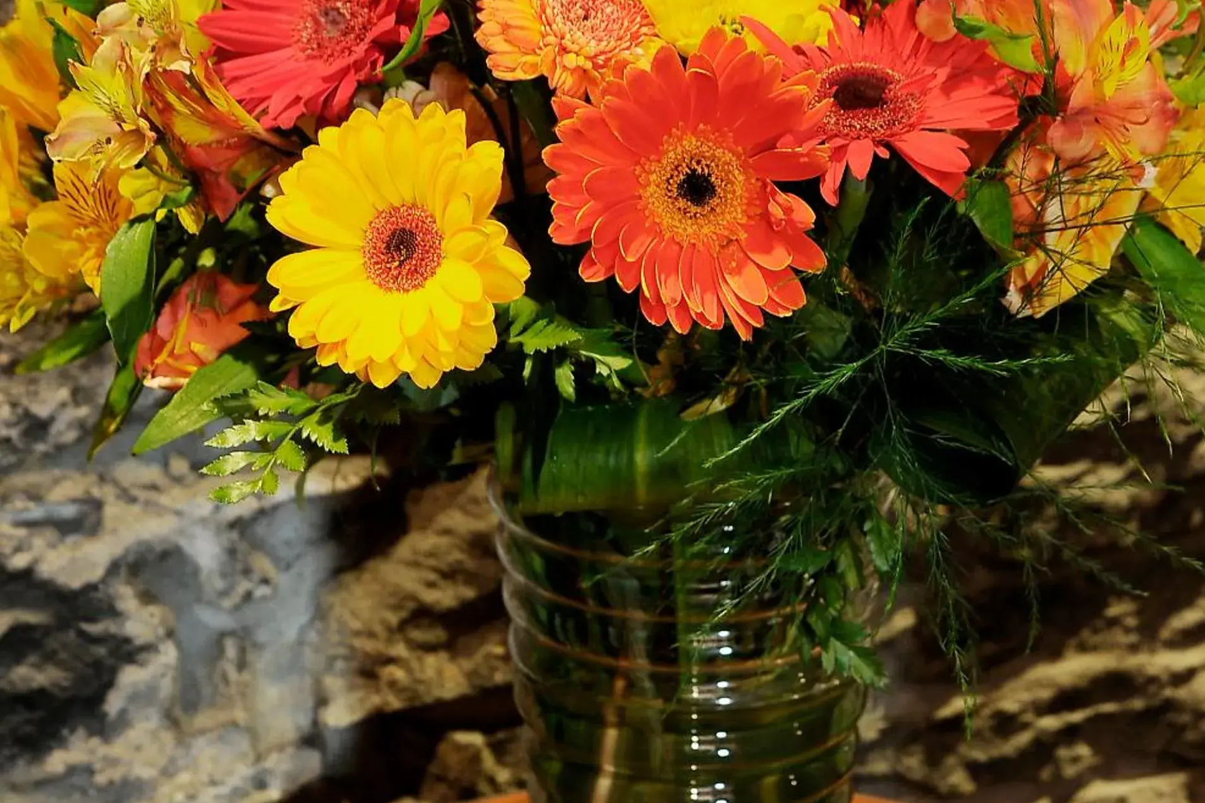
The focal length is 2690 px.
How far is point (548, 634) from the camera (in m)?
1.107
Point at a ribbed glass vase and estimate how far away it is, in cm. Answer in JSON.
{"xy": [673, 783], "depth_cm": 109.1}
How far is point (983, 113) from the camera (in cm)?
93.0
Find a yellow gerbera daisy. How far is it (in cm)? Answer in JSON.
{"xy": [396, 246], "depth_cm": 92.9}
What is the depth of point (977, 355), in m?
0.978
